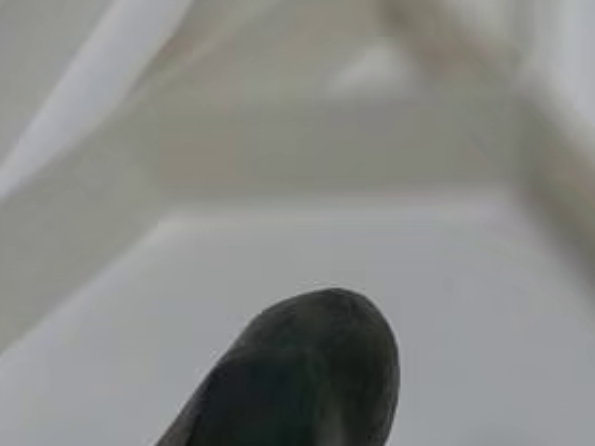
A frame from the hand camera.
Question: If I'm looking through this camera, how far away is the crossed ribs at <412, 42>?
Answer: Around 21.6 centimetres.

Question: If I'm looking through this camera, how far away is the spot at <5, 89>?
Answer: Around 23.3 centimetres.

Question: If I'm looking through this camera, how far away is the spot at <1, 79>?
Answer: Around 23.5 centimetres.

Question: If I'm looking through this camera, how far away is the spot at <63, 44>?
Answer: Around 24.8 centimetres.

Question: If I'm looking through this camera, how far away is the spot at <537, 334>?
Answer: Around 14.0 centimetres.

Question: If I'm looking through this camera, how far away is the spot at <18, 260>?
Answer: Around 18.5 centimetres.

